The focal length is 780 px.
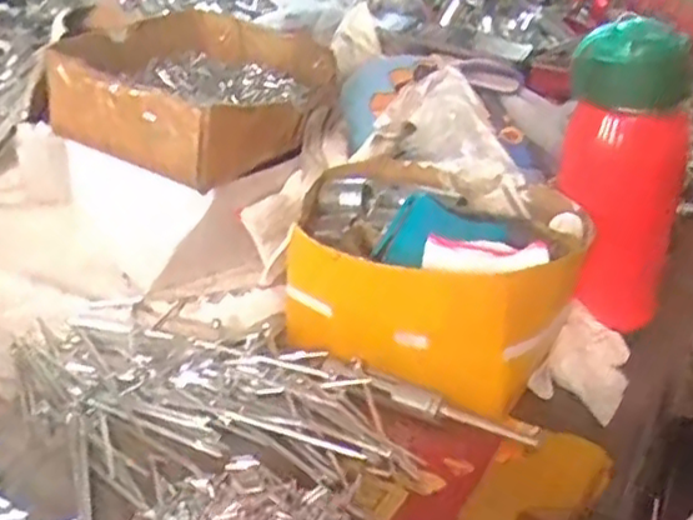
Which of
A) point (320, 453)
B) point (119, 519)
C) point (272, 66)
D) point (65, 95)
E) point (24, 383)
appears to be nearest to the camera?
point (119, 519)

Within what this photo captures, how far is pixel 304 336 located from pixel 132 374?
0.11m

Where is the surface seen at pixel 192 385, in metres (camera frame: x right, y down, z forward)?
(-0.091, 0.075, 0.465)

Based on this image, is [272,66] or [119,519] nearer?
[119,519]

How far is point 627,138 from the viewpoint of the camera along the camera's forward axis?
0.51 meters

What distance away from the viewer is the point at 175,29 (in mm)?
661

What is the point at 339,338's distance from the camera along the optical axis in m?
0.47

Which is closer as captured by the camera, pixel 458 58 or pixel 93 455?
pixel 93 455

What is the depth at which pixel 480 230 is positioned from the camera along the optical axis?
471 mm

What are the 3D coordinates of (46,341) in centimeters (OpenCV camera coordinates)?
(-19.4, 5.3, 51.0)

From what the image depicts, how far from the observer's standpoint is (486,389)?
1.475ft

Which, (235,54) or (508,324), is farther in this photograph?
(235,54)

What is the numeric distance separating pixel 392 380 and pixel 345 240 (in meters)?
0.10

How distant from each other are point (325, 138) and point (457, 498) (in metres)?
0.29

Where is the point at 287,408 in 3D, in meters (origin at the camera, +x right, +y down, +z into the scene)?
(-0.034, 0.086, 0.450)

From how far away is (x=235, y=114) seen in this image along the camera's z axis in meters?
0.50

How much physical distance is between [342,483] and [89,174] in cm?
33.5

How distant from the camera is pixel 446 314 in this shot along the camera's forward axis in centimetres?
42.9

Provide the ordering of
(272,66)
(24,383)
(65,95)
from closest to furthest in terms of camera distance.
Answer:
(24,383), (65,95), (272,66)

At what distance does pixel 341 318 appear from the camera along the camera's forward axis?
465 millimetres

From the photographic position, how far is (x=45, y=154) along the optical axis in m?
0.63

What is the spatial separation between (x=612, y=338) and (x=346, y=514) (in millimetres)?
220

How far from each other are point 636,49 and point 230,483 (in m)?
0.35
